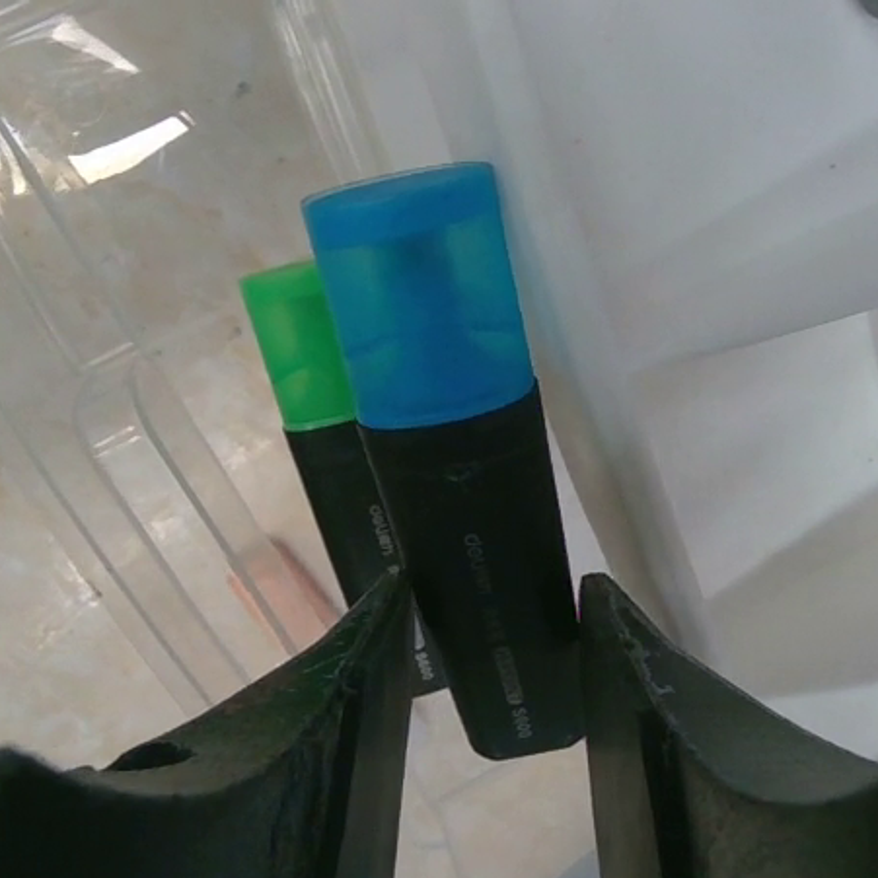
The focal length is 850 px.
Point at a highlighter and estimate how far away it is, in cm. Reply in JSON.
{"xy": [402, 228], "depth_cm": 11.2}
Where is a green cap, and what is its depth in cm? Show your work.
Position in the image: (287, 310)
Opposite edges: (276, 269), (320, 425)
Size in the image = √((320 − 276)² + (425 − 269)²) = 162 px
True size ≈ 3.2 cm
Depth = focal length × true size ÷ size in the image = 850 × 3.2 ÷ 162 = 16.8 cm
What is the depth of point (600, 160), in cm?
12.5
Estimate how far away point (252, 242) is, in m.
0.30
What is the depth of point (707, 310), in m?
0.13
